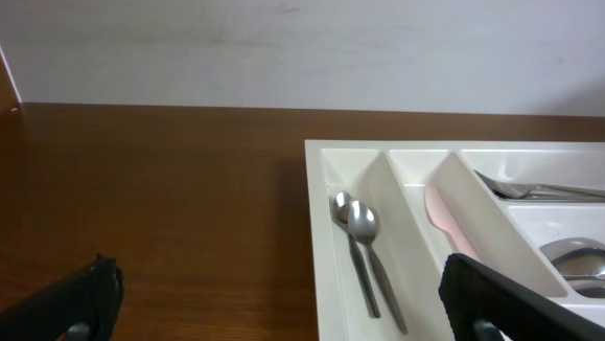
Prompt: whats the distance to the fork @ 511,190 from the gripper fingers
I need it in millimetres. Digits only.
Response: 402

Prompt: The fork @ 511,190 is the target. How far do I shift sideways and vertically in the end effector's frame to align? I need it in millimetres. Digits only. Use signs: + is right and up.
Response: (267, -141)

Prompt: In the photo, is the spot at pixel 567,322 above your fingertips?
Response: no

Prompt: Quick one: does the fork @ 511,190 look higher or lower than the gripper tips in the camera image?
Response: higher

